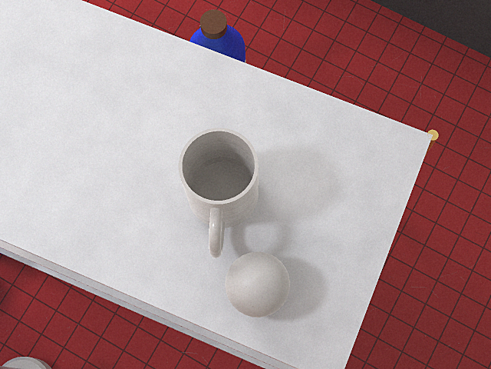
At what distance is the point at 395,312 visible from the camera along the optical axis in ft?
3.139

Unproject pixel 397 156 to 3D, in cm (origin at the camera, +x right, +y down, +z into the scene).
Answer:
(14.5, -2.7, 71.3)

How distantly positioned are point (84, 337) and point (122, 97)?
36.6 cm

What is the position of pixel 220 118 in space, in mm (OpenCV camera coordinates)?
(-24, -64, 727)

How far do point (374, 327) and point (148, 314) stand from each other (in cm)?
28.8

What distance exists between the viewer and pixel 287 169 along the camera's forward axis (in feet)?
2.333

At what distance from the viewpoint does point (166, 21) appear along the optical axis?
1.077m

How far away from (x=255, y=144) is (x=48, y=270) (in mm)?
392

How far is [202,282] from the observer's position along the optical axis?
683 millimetres

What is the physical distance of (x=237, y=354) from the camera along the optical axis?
3.059ft

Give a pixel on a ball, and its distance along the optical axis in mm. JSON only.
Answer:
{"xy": [257, 284], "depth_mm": 625}

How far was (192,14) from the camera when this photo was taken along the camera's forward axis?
107.9 centimetres

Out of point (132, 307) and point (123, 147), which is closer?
point (123, 147)

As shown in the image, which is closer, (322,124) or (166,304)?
(166,304)

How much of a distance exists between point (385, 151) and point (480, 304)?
1.144 ft

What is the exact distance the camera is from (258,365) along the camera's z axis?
934 mm

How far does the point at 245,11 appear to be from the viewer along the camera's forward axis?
3.541 feet

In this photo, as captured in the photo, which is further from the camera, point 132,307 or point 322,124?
point 132,307
